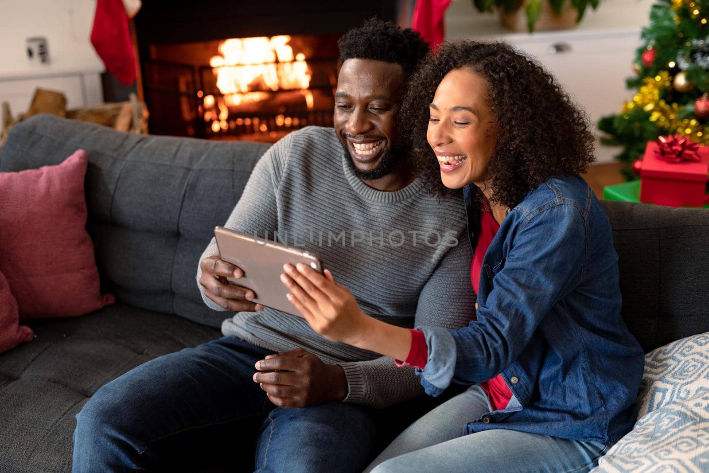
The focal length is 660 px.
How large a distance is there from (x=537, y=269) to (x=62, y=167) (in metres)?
1.32

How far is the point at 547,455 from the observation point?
1089 mm

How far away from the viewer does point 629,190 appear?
2.03m

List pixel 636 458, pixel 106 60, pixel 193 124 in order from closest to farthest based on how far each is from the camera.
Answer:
pixel 636 458 → pixel 106 60 → pixel 193 124

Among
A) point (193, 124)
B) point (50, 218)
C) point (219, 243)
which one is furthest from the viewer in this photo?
point (193, 124)

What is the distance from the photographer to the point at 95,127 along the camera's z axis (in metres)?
1.94

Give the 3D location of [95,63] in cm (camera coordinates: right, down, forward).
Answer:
(-123, -82, 314)

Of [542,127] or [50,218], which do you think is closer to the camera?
[542,127]

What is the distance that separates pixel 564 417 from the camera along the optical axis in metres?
1.10

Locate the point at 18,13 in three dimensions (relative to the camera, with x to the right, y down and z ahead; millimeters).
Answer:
(-1558, -1033, 3062)

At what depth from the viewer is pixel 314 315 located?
1001mm

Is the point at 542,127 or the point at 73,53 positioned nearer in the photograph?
the point at 542,127

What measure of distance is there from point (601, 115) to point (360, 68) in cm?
294

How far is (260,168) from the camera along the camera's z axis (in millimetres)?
1469

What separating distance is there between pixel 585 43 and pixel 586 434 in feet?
10.2

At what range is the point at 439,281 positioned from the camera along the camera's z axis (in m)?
1.35

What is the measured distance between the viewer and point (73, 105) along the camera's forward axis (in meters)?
3.18

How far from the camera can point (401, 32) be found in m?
1.36

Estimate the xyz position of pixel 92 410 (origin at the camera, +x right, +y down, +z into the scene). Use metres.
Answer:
(-0.48, 0.32, 1.21)

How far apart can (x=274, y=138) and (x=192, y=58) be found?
59 centimetres

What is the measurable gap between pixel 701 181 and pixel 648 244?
2.06ft

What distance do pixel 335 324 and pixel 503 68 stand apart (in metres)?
0.51

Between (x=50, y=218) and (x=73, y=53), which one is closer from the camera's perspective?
(x=50, y=218)
